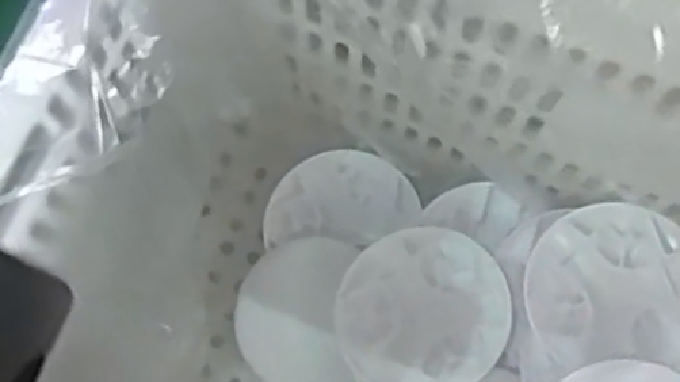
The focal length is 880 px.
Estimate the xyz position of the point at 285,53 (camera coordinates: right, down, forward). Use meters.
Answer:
(-0.032, -0.081, 0.520)

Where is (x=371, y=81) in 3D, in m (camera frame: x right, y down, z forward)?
(0.019, -0.064, 0.511)

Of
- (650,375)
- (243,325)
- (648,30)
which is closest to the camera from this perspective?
(648,30)

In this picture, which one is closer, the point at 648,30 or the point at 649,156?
the point at 648,30

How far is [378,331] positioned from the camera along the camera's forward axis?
1.795 ft

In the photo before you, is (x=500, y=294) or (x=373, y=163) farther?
(x=373, y=163)

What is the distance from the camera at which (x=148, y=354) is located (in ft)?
1.62

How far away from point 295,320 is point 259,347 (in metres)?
0.03

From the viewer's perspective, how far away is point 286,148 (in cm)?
64.6

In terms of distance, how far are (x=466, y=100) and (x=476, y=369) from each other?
16.1cm

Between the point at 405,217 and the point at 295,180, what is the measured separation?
80 mm

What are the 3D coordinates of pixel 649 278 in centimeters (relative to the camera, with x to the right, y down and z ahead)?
(18.6, 5.3, 52.1)

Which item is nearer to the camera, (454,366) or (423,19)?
(423,19)

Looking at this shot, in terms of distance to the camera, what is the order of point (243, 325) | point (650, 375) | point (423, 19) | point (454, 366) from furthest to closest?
1. point (243, 325)
2. point (454, 366)
3. point (650, 375)
4. point (423, 19)

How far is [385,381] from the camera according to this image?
0.53 m

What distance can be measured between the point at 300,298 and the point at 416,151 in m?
0.13

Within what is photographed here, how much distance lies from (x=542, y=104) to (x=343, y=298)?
7.32 inches

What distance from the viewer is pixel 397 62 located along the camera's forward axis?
0.48m

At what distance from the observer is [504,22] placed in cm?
39.1

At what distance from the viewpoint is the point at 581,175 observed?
0.51m

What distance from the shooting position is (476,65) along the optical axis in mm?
443

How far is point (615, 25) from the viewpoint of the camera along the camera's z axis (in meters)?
0.36

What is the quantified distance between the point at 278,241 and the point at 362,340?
0.10m
